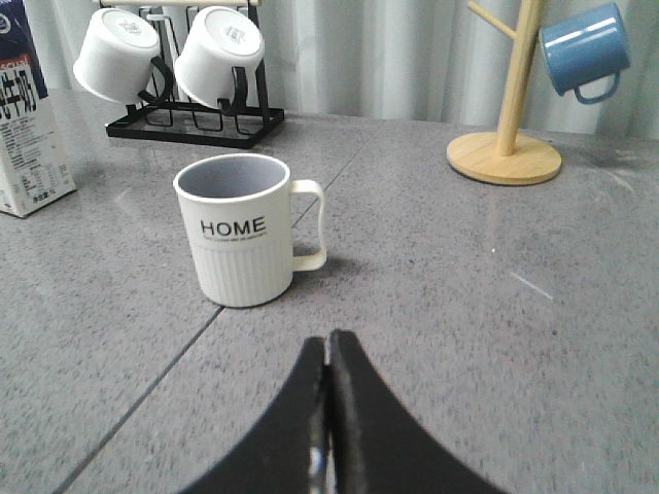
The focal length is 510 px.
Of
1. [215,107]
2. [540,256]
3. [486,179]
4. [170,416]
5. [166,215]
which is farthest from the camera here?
[215,107]

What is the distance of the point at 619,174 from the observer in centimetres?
56.4

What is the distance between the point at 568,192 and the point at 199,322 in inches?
15.51

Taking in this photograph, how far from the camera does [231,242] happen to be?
0.352 m

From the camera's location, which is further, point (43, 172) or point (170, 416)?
point (43, 172)

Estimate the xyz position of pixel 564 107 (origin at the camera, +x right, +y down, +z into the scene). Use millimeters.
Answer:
(324, -173, 695)

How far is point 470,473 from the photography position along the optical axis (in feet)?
0.210

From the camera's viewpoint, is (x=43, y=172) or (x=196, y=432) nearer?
(x=196, y=432)

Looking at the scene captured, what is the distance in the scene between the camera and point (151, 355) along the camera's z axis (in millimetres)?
349

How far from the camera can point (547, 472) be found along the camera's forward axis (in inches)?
10.51

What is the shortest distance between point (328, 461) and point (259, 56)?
57.8 centimetres

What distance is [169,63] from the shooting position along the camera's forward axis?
722 millimetres

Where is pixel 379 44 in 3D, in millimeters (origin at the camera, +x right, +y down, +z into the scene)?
(75, -271, 725)

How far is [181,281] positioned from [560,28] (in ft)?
1.397

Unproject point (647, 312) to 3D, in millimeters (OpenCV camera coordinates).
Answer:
(232, 56, 370)

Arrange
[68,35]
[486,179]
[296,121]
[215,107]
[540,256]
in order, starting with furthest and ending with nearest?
[68,35] > [296,121] > [215,107] > [486,179] > [540,256]

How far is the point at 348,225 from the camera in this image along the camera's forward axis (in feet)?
1.600

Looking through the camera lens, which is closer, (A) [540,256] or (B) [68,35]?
(A) [540,256]

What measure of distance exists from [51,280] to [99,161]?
259mm

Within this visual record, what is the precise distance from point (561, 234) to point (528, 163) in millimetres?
132

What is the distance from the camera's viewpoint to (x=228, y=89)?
62.5cm

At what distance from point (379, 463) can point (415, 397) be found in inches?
10.20

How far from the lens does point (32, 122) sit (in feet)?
1.669
